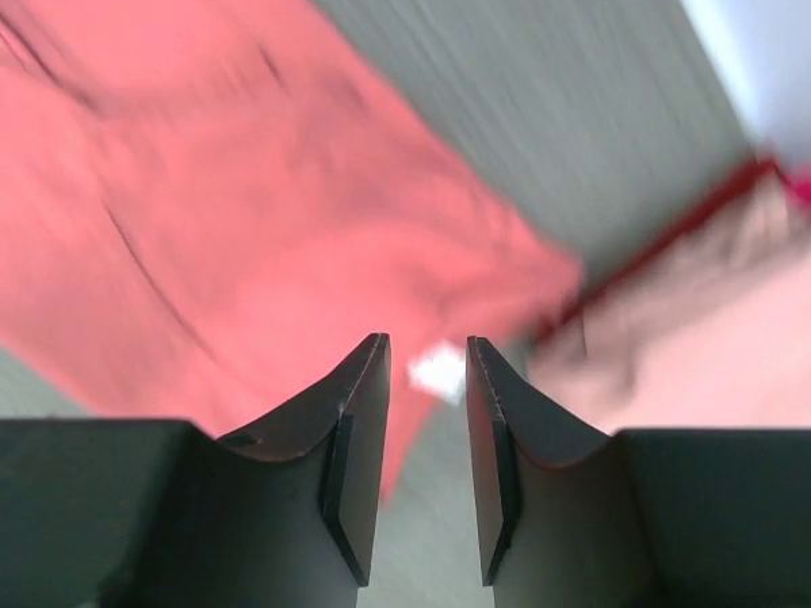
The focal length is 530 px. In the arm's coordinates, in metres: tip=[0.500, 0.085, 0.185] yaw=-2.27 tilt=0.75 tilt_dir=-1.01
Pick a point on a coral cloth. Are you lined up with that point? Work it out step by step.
Coral cloth: at (226, 207)
Where the gripper would land if lowered vertically: (350, 267)
Error right in the picture ≈ -0.066 m
Error up in the picture ≈ 0.035 m
Picture right, in the arm's axes = (cos(yaw), sin(yaw)) = (cos(-2.27), sin(-2.27)) = (-0.644, -0.765)
Picture up, in the arm's axes = (-sin(yaw), cos(yaw)) = (0.765, -0.644)
Move = error right · picture right + error up · picture up = -0.066 · (-0.644, -0.765) + 0.035 · (0.765, -0.644) = (0.069, 0.028) m
Target = tip + move = (0.500, 0.085) + (0.069, 0.028) = (0.569, 0.113) m
Length of the move = √(0.069² + 0.028²) = 0.074 m
Lined up (within 0.02 m)? 0.074 ≥ 0.02, so no
